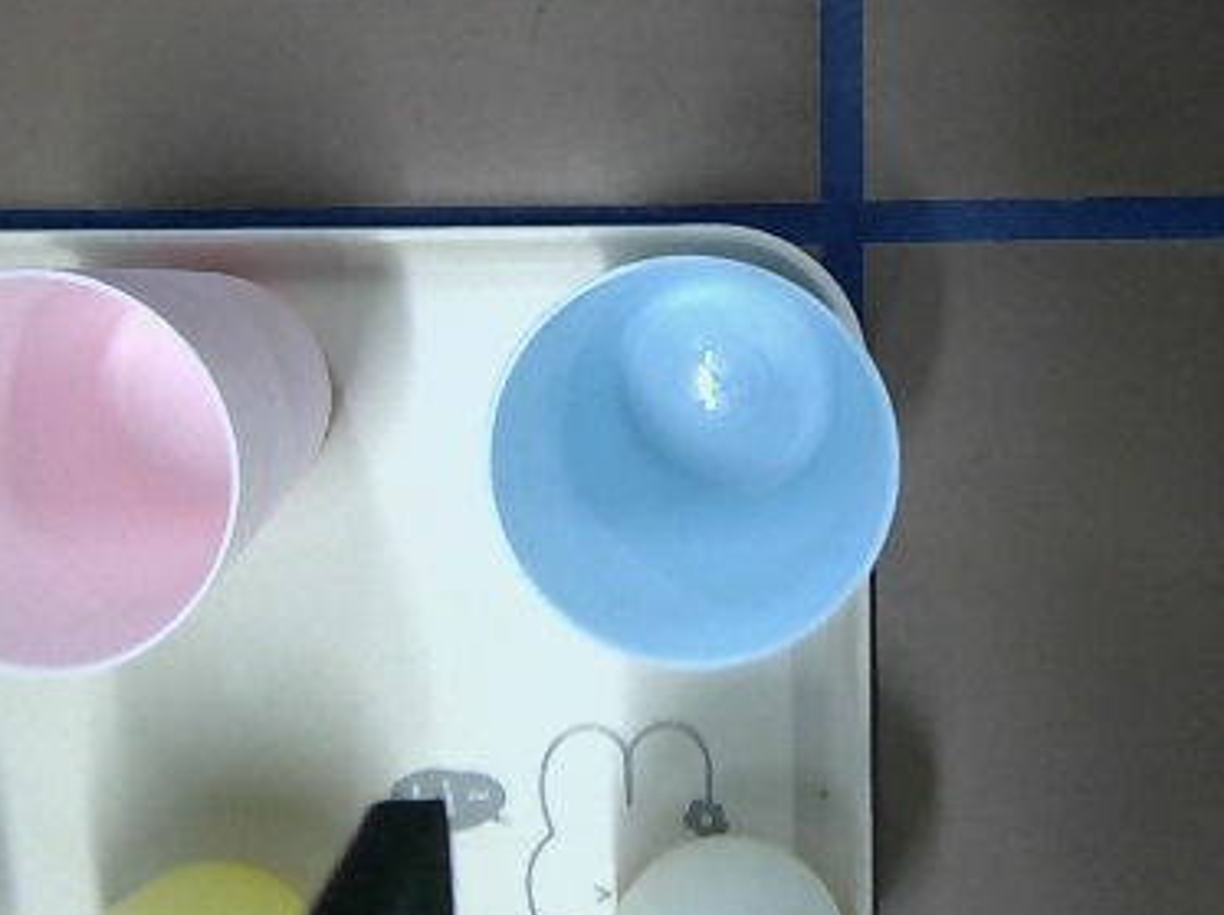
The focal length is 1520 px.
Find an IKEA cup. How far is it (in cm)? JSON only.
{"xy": [63, 441], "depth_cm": 33.1}
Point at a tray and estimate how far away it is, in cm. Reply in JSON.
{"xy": [379, 650], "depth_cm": 37.1}
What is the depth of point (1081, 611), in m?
0.369
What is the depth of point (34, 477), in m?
0.321
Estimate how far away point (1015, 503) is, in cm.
36.6
